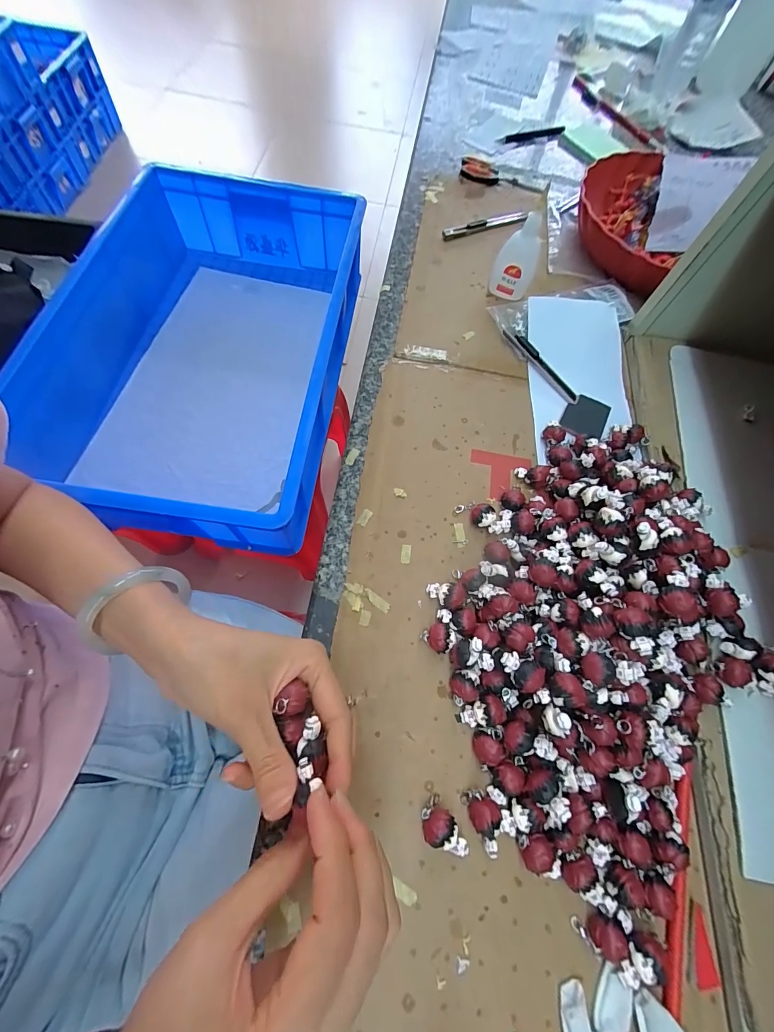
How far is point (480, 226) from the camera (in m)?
0.477
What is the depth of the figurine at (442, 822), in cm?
23.2
